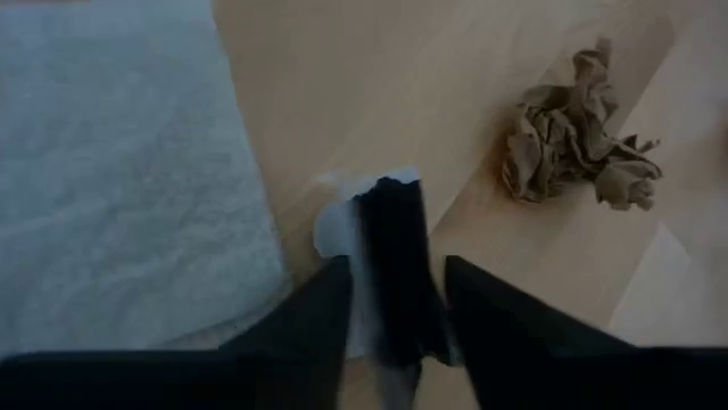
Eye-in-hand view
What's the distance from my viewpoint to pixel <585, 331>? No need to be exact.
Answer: 63 millimeters
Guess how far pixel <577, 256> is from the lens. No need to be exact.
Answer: 141 millimeters
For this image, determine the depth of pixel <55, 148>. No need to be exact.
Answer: 86 millimeters
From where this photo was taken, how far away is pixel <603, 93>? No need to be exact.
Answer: 115 millimeters
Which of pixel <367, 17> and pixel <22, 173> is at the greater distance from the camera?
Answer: pixel <367, 17>
